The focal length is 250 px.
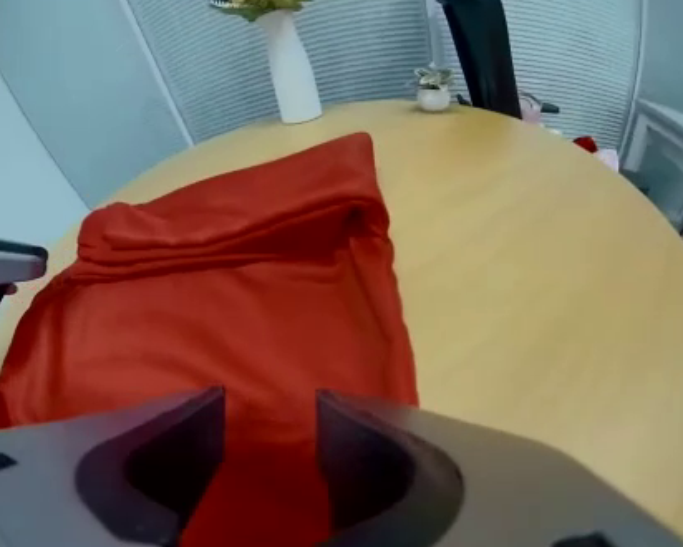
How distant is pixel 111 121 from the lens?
77.9cm

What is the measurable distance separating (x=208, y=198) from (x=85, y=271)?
0.177 m

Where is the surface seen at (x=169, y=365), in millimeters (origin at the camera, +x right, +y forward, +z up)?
(-110, 134, -64)

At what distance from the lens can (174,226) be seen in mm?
205

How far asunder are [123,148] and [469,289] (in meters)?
1.559

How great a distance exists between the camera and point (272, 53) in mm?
399

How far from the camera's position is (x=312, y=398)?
0.405 ft

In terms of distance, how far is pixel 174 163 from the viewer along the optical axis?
0.479m

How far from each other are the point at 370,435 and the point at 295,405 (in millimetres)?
66

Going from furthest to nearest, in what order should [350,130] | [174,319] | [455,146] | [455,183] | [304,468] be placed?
1. [350,130]
2. [455,146]
3. [455,183]
4. [174,319]
5. [304,468]

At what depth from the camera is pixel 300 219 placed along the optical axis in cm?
16.8

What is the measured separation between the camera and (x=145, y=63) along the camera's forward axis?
640mm

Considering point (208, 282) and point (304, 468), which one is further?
point (208, 282)

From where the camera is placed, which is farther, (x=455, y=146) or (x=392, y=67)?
(x=392, y=67)

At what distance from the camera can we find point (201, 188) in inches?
9.78

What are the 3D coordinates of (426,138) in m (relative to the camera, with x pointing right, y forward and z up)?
(0.133, 0.348, 0.194)

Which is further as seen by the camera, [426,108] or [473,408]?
[426,108]

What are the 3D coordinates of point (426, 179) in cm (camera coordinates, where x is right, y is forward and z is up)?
(9.6, 26.8, 9.9)

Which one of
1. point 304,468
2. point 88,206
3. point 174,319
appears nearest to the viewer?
point 304,468

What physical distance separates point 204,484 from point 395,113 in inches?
22.65

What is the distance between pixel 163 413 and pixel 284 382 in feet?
0.250

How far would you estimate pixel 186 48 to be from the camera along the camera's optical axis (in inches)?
25.52

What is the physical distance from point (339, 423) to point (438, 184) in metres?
0.250
